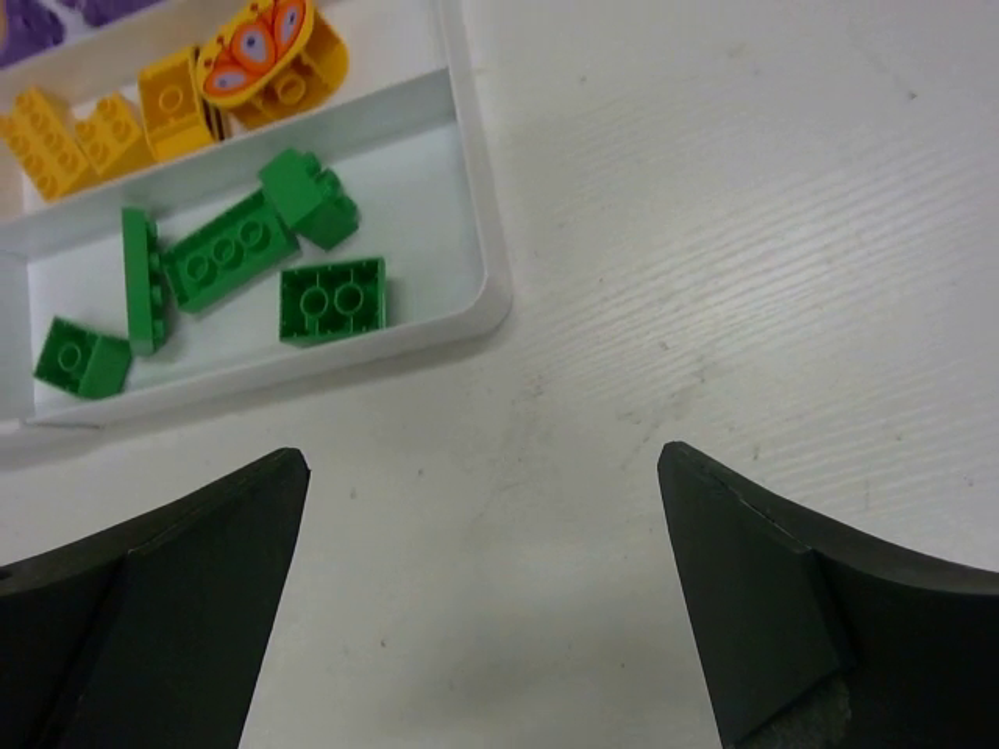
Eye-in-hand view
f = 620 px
[request] What is the separation between the fingertips and the purple brick at x=33, y=27? (Unit: mm) Leave out the unit.
[reply] 359
[request] Looking at this frame, should the TCP go left to align with the white tray at x=400, y=136? Return a boolean.
[reply] True
[request] Do you need to move left to be aligned with the green brick at x=331, y=303? Return a boolean.
[reply] True
[request] How much does the wrist need to advance for the fingertips to be even with the white tray at x=400, y=136? (Unit: mm) Leave out the unit.
[reply] 182
